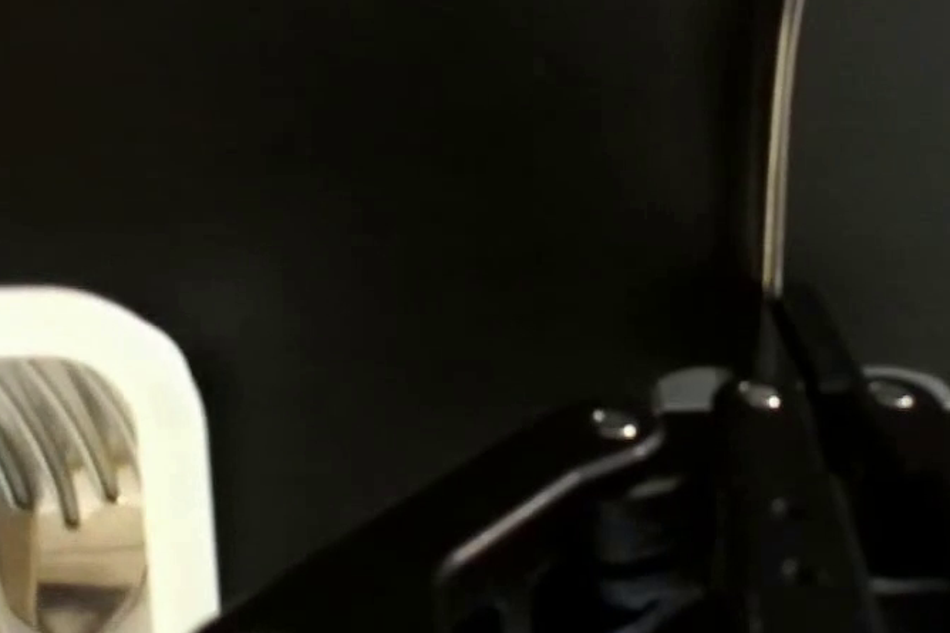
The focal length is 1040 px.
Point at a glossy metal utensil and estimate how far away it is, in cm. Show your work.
Location: (63, 511)
Edges: (1, 575), (143, 536)
Apparent size = √((143 − 1)² + (575 − 536)²) = 147 px
Actual size ≈ 2.2 cm
Depth = focal length × actual size ÷ apparent size = 1040 × 2.2 ÷ 147 = 15.6 cm
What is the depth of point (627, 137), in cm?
17.0
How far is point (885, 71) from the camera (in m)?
0.17
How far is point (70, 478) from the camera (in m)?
0.16
